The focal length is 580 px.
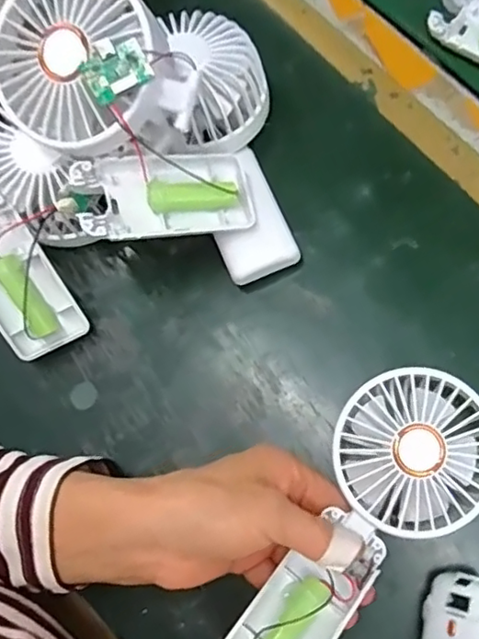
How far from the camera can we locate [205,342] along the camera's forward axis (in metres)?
0.37

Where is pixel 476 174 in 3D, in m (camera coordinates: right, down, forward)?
(0.151, -0.090, 0.360)

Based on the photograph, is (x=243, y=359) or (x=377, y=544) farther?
(x=243, y=359)

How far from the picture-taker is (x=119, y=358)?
37.5cm

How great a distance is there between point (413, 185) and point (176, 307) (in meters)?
0.17

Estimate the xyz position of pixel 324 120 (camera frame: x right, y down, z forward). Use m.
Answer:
(0.059, -0.128, 0.396)

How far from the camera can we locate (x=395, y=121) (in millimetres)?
385

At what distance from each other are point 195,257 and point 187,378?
0.254 ft

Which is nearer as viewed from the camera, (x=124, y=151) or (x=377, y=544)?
(x=377, y=544)

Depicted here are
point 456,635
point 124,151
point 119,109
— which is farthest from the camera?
point 124,151

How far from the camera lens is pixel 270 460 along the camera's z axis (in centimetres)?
29.6

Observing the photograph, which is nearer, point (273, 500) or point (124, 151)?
point (273, 500)

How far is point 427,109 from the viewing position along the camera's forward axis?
378 mm

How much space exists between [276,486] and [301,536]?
2.7cm

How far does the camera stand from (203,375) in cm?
36.4

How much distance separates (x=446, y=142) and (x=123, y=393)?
0.839 ft

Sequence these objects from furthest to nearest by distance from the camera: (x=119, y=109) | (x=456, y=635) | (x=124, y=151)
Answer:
1. (x=124, y=151)
2. (x=119, y=109)
3. (x=456, y=635)

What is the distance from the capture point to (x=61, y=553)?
275mm

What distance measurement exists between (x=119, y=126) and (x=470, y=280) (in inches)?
8.34

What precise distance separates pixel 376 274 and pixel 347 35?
0.551 feet

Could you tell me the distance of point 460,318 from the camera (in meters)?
0.34

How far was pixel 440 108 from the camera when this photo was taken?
0.38 meters

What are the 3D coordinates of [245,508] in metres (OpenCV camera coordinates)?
(0.004, 0.086, 0.259)
